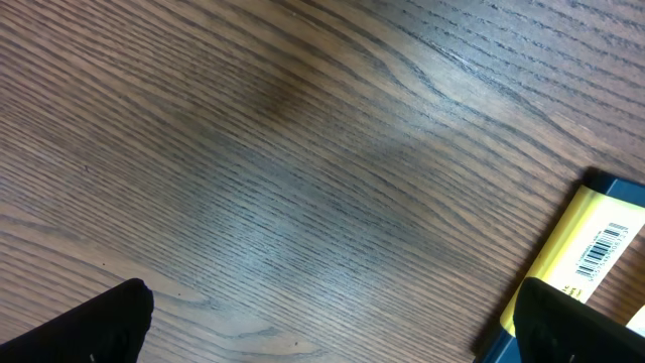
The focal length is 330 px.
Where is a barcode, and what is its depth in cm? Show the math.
Location: (610, 237)
Opposite edges: (582, 274), (619, 225)
Span in pixels = √((619 - 582)² + (274 - 225)²) = 61 px
True span ≈ 2.5 cm
Distance from the camera = focal length · true span / span in pixels = 330 · 2.5 / 61 = 13.5 cm
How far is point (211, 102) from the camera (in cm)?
14.3
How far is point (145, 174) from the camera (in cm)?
15.9
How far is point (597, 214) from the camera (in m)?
0.13
